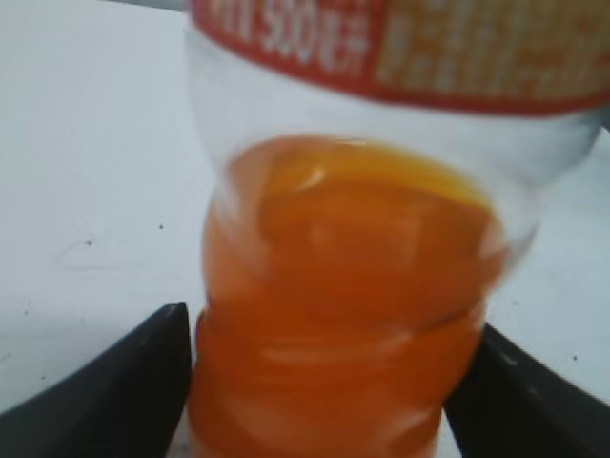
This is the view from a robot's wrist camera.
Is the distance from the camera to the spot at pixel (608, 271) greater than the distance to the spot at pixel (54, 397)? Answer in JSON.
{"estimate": true}
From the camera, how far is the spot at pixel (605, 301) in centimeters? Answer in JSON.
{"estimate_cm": 20.5}
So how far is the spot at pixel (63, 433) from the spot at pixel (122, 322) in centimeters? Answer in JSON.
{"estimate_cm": 11.1}
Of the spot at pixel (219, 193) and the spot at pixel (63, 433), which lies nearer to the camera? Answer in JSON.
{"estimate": "spot at pixel (63, 433)"}
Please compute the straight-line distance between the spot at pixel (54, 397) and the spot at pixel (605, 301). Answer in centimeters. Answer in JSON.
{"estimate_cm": 21.5}
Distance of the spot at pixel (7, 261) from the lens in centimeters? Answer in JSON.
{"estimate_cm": 18.9}
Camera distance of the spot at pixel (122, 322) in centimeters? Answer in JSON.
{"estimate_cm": 17.0}
